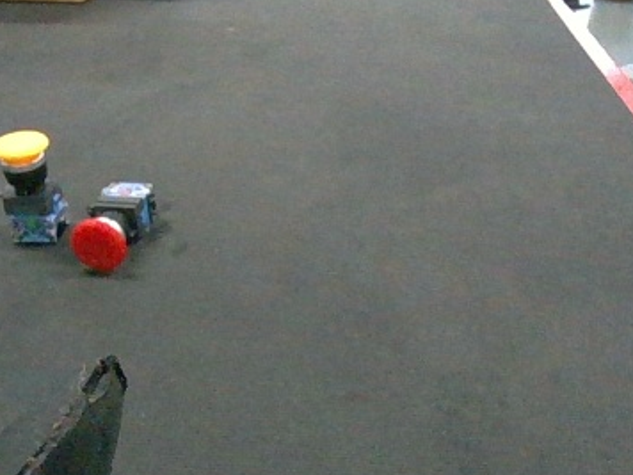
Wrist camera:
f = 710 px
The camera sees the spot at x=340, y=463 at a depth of 36.4 centimeters.
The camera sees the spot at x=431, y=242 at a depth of 54.3 centimeters.
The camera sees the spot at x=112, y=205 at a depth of 52.5 centimeters.
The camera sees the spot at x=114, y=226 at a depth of 49.5 centimeters.
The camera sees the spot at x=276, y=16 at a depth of 109.1 centimeters.
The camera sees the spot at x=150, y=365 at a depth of 42.7 centimeters.
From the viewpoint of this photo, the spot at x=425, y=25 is 105.1 centimeters away.
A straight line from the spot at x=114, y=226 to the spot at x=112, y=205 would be 3.6 centimeters long.
